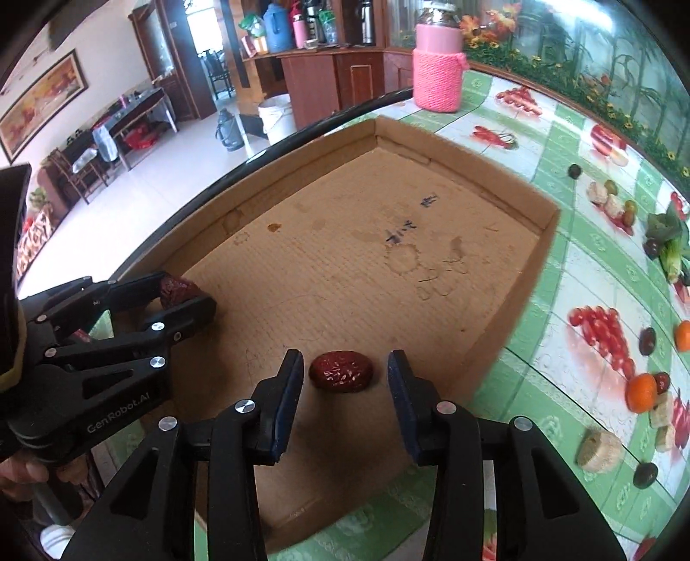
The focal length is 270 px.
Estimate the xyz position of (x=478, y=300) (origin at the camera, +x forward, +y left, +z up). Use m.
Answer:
(0.155, -0.087, -0.008)

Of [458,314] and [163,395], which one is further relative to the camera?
[458,314]

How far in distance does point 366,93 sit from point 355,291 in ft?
4.621

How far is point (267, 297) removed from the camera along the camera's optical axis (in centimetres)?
16.9

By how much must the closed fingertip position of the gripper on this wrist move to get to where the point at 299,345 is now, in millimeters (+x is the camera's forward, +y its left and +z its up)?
(20, 26, 3)

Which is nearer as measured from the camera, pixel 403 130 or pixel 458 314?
pixel 458 314

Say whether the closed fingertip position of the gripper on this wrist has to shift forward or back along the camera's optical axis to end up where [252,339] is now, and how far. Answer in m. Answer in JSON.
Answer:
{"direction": "forward", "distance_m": 0.025}

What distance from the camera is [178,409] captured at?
0.434 feet

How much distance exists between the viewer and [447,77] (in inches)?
10.51

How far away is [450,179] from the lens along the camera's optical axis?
21.9 cm

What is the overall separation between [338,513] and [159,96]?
12.582 ft

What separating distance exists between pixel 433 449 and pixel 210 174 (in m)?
2.125

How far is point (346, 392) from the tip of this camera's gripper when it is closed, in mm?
18

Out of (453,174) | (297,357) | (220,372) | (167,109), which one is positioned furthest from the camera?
(167,109)

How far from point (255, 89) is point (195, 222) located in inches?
81.19

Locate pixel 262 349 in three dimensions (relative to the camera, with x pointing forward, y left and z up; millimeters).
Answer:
(150, 48, -36)

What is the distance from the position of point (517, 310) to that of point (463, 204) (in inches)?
4.63

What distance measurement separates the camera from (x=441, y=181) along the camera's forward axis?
0.219 metres

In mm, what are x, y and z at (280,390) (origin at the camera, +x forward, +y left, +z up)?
(89, 23, -37)

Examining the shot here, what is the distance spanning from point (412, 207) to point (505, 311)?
109 millimetres

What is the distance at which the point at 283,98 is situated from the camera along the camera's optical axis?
150.6 centimetres

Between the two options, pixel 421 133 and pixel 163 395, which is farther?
pixel 421 133

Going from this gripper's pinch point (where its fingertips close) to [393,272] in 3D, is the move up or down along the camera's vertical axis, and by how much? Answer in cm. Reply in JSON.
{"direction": "up", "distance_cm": 4.6}

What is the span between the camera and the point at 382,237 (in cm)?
18.7

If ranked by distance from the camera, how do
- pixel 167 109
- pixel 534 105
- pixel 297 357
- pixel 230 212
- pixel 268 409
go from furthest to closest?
pixel 167 109 > pixel 534 105 > pixel 230 212 > pixel 297 357 > pixel 268 409

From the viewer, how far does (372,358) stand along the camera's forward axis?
14.2cm

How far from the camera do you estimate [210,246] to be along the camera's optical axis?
19.5 centimetres
